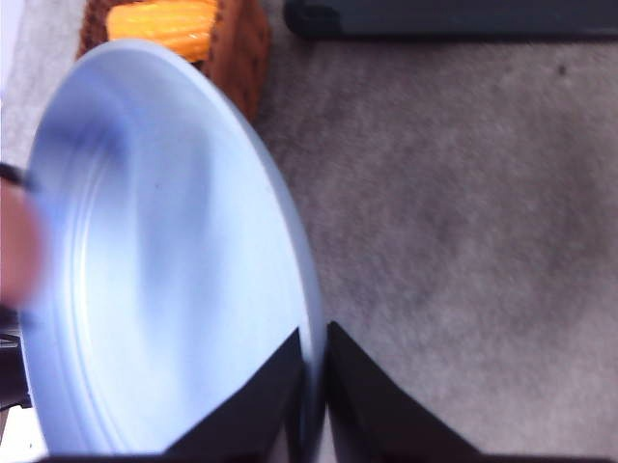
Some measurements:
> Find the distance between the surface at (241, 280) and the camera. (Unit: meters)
Around 0.146 meters.
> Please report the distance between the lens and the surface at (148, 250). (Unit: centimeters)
Around 18.8 centimeters.
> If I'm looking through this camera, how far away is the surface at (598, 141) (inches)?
Around 7.2 inches.
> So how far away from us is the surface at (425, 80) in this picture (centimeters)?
Around 23.5 centimeters.
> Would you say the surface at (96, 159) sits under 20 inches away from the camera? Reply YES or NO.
YES.
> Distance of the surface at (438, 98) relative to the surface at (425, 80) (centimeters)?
Around 1.4 centimeters.
